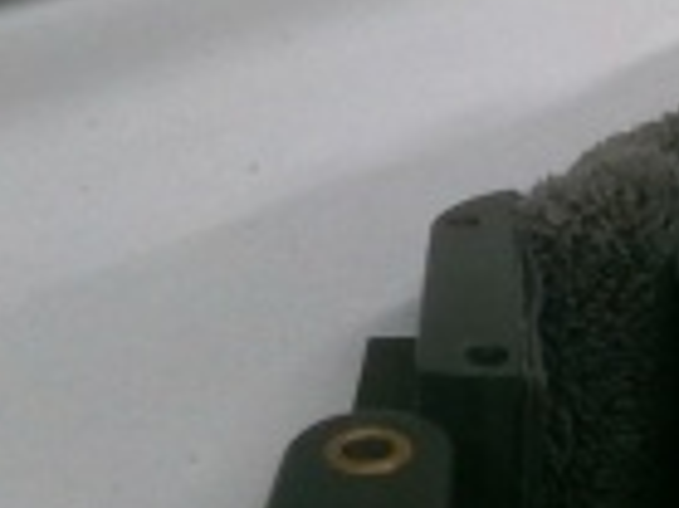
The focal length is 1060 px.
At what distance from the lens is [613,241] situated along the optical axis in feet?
0.298

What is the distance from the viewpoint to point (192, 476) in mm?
106

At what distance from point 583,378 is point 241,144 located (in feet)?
0.163

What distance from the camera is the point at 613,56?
0.131 metres

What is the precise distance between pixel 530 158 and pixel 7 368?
2.39 inches

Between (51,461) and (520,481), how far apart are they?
0.165 feet

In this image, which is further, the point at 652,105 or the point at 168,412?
the point at 652,105

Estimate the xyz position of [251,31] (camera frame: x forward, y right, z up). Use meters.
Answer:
(0.125, -0.010, 0.026)

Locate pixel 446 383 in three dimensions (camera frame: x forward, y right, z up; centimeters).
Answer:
(7.3, 0.8, -0.9)

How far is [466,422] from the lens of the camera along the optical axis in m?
0.073

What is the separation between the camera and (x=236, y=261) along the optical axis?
115mm

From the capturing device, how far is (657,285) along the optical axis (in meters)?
0.089

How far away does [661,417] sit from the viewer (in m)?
0.087

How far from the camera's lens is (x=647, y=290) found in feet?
0.293

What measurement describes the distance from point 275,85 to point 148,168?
0.017m

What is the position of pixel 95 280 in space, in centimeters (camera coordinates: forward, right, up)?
(11.2, -2.4, -0.3)

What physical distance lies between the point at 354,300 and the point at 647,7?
0.057 meters

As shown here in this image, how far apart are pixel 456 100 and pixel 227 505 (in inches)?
2.09

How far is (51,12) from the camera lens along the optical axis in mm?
122
